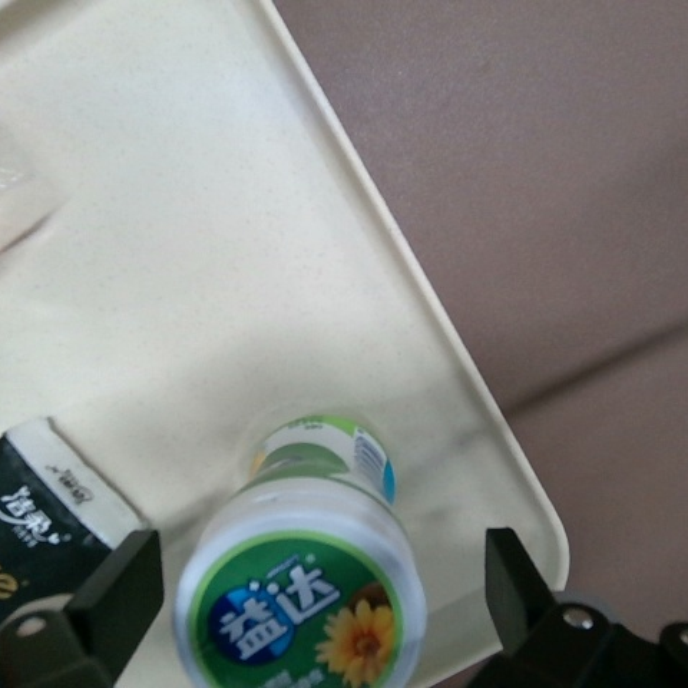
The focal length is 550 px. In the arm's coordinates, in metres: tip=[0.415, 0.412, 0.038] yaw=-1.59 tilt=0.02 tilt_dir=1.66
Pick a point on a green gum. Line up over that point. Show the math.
Green gum: at (301, 617)
Where the gripper would land: (328, 534)
Error right in the image ≈ -0.002 m
Error up in the image ≈ 0.001 m
Image right, in the arm's axes = (cos(yaw), sin(yaw)) = (cos(-1.59), sin(-1.59)) = (-0.019, -1.000)
Image up, in the arm's axes = (-sin(yaw), cos(yaw)) = (1.000, -0.019)
Move = error right * image right + error up * image up = -0.002 * (-0.019, -1.000) + 0.001 * (1.000, -0.019) = (0.001, 0.002) m
New position = tip + move = (0.415, 0.412) + (0.001, 0.002) = (0.416, 0.414) m
Length of the move = sqrt(0.001^2 + 0.002^2) = 0.002 m
Lined up before the move (within 0.02 m)? 0.002 < 0.02, so yes
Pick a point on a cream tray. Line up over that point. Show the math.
Cream tray: at (185, 273)
Where the gripper would land: (328, 534)
Error right in the image ≈ -0.050 m
Error up in the image ≈ 0.074 m
Image right, in the arm's axes = (cos(yaw), sin(yaw)) = (cos(-1.59), sin(-1.59)) = (-0.019, -1.000)
Image up, in the arm's axes = (-sin(yaw), cos(yaw)) = (1.000, -0.019)
Move = error right * image right + error up * image up = -0.050 * (-0.019, -1.000) + 0.074 * (1.000, -0.019) = (0.075, 0.049) m
New position = tip + move = (0.415, 0.412) + (0.075, 0.049) = (0.490, 0.461) m
Length of the move = sqrt(0.075^2 + 0.049^2) = 0.090 m
Lined up before the move (within 0.02 m)? 0.090 >= 0.02, so no
